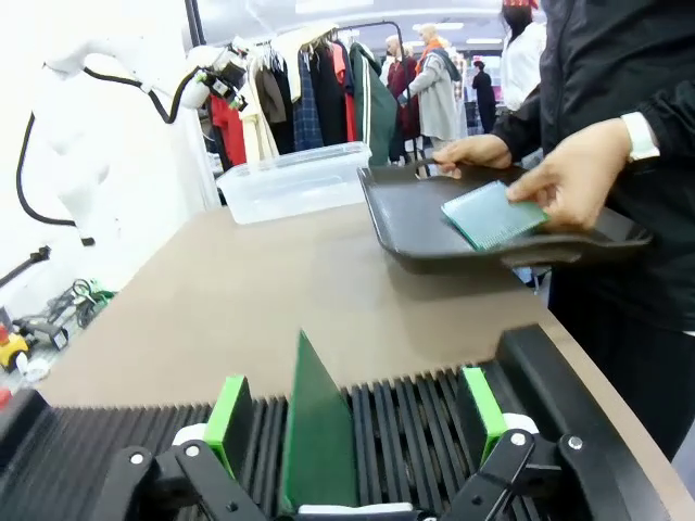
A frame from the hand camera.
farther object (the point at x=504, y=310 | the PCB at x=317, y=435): The point at x=504, y=310.
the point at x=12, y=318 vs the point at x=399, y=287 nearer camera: The point at x=399, y=287.
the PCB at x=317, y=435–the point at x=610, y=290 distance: 39 cm.
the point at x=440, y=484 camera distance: 20 cm.
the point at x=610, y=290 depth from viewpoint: 39 cm.
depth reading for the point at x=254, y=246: 66 cm.
